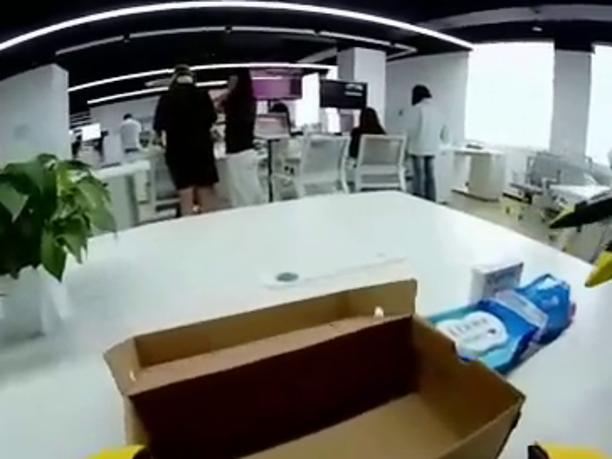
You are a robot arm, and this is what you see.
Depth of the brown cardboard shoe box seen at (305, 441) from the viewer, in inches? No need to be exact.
11 in
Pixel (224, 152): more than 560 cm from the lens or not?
nope
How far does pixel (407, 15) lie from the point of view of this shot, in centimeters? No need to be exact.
479 cm
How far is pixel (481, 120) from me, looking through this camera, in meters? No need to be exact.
5.29 m
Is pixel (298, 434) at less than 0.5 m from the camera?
yep
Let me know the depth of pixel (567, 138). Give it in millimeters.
4015 mm
